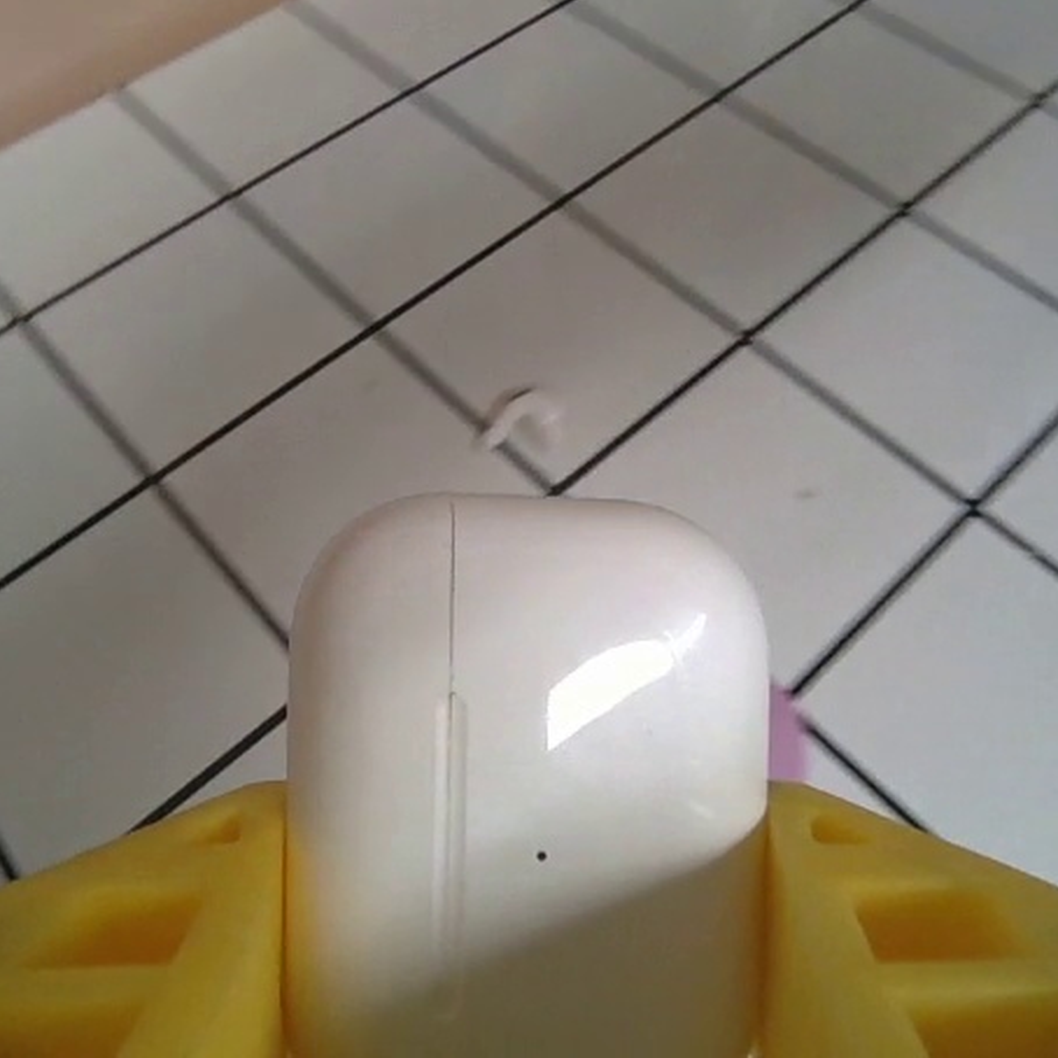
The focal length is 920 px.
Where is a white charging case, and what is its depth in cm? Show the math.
Pixel: (527, 791)
Edges: (290, 775), (766, 784)
Size in the image = sqrt((766 - 290)**2 + (784 - 775)**2) = 476 px
Real size ~ 4.1 cm
Depth = focal length * real size / size in the image = 920 * 4.1 / 476 = 7.9 cm
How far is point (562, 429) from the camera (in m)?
0.33
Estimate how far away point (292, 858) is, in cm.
7.6
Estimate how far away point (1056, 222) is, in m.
0.37
